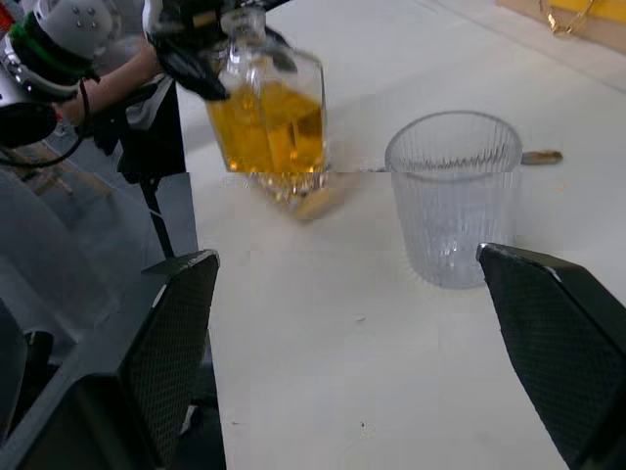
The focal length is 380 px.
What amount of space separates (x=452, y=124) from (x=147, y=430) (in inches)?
8.63

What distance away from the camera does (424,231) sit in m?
0.218

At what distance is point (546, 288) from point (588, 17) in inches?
16.63

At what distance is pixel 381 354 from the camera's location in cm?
23.2

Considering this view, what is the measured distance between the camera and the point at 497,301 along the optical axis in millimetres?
96

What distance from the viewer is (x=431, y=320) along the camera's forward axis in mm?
238

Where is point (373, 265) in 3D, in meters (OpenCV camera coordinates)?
(0.044, 0.025, 0.276)

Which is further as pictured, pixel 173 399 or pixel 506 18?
pixel 506 18

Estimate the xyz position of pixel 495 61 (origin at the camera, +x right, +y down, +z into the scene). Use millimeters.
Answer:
(194, -180, 401)

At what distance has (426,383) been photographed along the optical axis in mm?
214

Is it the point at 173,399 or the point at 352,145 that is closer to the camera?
the point at 173,399

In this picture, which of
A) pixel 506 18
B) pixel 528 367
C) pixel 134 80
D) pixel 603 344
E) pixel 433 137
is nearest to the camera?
pixel 603 344

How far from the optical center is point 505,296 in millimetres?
92

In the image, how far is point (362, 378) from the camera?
22.6 centimetres

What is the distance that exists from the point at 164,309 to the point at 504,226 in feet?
0.652

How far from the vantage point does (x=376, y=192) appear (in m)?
0.324

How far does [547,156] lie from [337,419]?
0.809 feet

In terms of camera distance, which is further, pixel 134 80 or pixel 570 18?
pixel 134 80

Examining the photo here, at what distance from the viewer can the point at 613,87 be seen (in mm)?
324

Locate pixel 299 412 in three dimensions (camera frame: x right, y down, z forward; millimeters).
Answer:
(-7, 106, 222)

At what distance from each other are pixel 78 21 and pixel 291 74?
0.644ft

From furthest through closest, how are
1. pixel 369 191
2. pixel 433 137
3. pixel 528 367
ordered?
1. pixel 369 191
2. pixel 433 137
3. pixel 528 367

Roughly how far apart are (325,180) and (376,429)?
0.694 feet
